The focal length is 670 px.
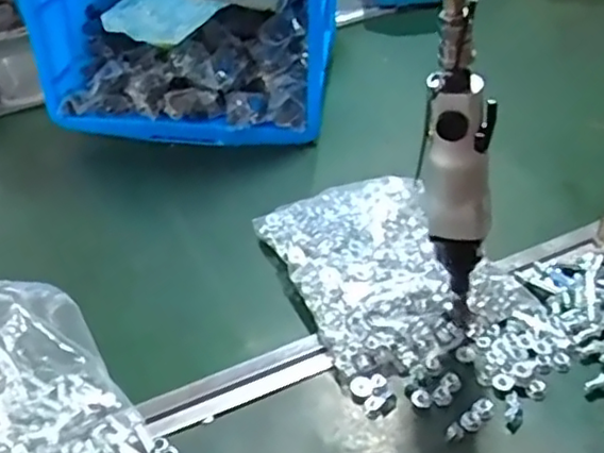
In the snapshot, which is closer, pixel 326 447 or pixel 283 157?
pixel 326 447

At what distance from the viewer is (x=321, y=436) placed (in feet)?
1.846

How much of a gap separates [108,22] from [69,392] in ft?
1.712

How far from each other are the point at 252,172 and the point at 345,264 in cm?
23.3

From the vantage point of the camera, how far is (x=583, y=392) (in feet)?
1.922

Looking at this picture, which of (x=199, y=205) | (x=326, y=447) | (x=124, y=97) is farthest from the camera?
(x=124, y=97)

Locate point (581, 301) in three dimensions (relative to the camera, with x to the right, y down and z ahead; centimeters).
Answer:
(26.3, 7.1, 64.7)

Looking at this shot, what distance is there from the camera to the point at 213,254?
73.7cm

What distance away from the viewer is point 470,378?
0.599 m

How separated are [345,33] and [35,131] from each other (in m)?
0.563

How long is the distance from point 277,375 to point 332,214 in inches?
7.97

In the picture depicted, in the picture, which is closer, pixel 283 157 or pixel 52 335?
pixel 52 335

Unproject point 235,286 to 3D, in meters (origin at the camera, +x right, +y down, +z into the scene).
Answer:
(-0.070, 0.063, 0.703)

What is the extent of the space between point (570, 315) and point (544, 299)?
0.091 ft

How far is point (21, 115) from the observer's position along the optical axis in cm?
102.5

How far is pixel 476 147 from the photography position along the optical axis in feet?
1.650

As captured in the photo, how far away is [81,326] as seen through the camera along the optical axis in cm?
60.4

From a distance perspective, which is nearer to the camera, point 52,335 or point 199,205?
point 52,335

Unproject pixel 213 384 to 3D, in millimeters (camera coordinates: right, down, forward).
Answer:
(-80, 143, 603)

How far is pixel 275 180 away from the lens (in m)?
0.840

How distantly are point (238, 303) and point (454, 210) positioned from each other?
25.9 centimetres

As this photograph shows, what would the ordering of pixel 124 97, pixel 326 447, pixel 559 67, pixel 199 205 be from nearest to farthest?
pixel 326 447 < pixel 199 205 < pixel 124 97 < pixel 559 67

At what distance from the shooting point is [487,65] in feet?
3.912
